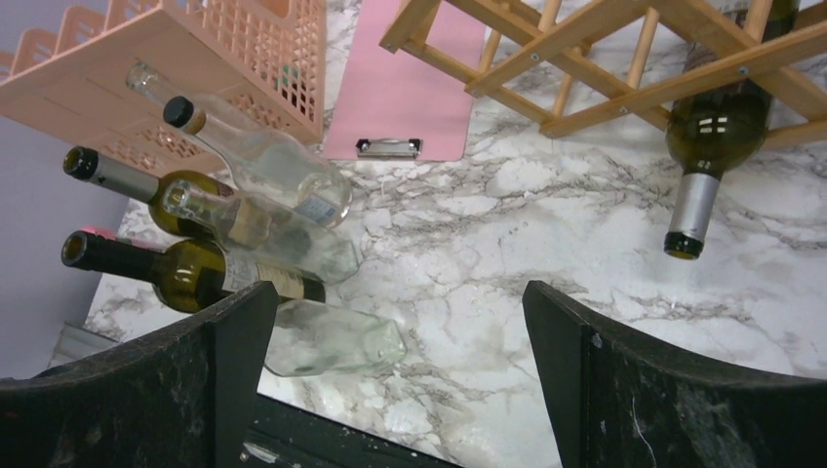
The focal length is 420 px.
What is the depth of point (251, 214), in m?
0.42
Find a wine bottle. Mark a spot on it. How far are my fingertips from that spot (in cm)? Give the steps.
Where the fingertips would meet: at (401, 290), depth: about 14.9 cm
Wine bottle: at (262, 233), depth: about 43.9 cm
Ahead = object depth - fingertip depth = 43.9 - 14.9 = 29.0 cm
Right of the fingertips: about -15.4 cm
Down from the fingertips: about -2.2 cm
Total distance = sqrt(ahead^2 + right^2 + down^2) = sqrt(29.0^2 + (-15.4)^2 + (-2.2)^2) = 32.9 cm
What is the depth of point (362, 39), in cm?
66.3
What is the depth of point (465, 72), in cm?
45.2
